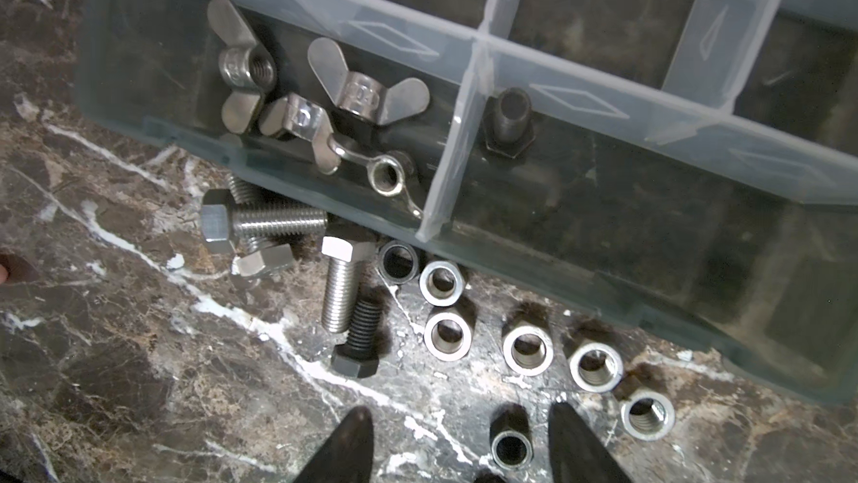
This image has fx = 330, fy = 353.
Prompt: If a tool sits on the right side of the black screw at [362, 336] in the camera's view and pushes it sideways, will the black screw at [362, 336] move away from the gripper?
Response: yes

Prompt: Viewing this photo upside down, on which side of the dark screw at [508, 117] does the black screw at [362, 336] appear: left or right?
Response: right

